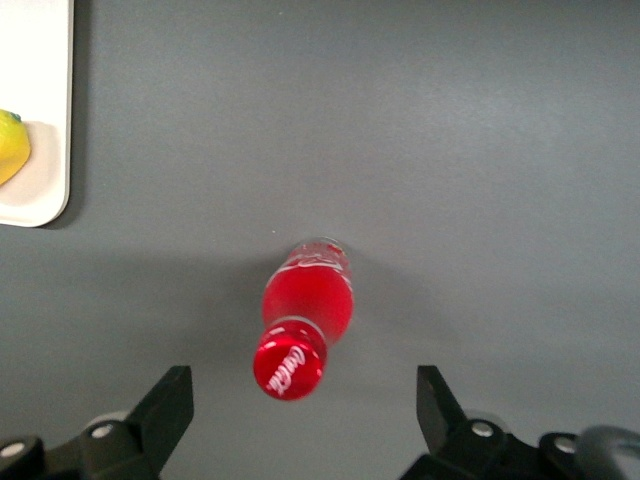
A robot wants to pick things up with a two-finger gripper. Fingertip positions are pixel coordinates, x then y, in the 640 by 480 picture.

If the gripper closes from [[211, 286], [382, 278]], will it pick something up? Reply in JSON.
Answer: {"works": false, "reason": "slips"}

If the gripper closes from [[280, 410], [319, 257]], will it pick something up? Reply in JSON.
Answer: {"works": true}

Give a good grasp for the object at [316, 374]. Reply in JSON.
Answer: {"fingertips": [[240, 321], [351, 348]]}

